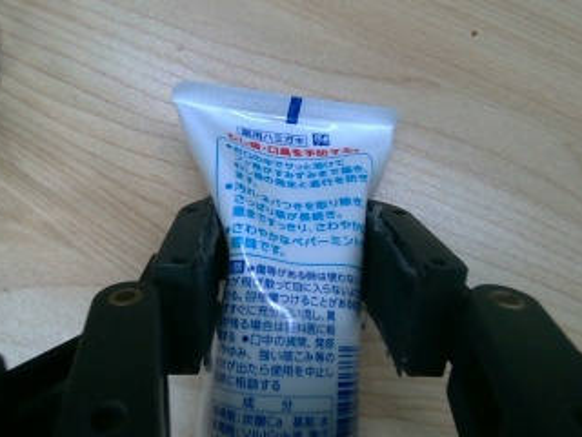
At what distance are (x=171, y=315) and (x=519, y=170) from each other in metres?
0.11

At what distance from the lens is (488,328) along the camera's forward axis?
63 millimetres

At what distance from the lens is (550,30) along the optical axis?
0.449 feet

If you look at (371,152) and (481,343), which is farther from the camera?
(371,152)

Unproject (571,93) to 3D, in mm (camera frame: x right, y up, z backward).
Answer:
(89, 40, -134)

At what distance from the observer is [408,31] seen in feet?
0.43

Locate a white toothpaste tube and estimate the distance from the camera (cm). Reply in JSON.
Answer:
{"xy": [286, 226], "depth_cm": 8.2}

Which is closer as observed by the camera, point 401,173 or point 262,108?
point 262,108

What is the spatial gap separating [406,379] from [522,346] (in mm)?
61

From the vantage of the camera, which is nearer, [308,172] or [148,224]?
[308,172]

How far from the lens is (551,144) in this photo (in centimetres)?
13.0

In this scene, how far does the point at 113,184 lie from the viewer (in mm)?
114

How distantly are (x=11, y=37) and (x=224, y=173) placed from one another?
0.09 m

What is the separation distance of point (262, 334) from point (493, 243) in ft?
0.28

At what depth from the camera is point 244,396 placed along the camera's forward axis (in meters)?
0.07

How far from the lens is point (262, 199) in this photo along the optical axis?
0.277ft

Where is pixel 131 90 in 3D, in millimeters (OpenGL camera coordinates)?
(-50, 40, -119)

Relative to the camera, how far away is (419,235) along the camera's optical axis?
82 mm
